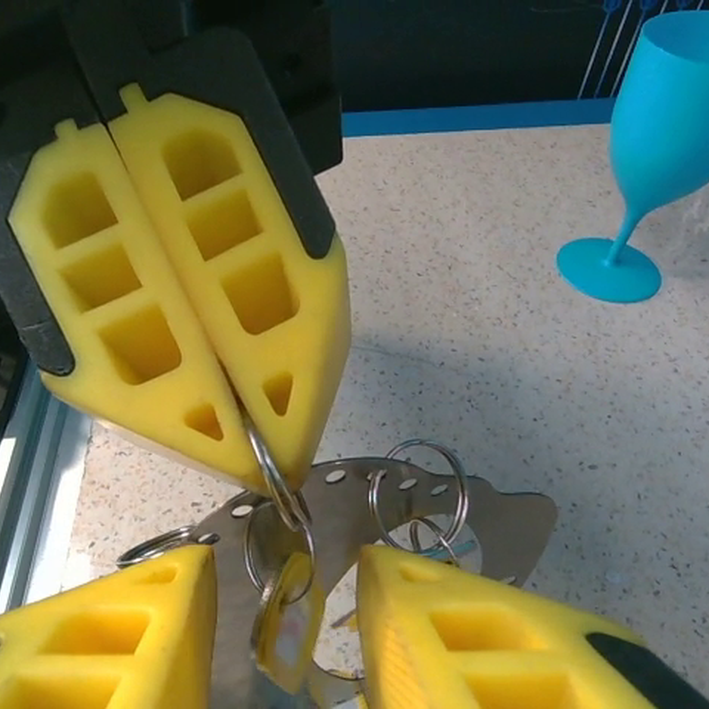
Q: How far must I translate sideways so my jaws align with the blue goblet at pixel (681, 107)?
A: right by 0.216 m
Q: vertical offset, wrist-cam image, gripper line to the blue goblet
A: up by 0.058 m
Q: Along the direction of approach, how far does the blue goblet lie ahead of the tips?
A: approx. 0.273 m
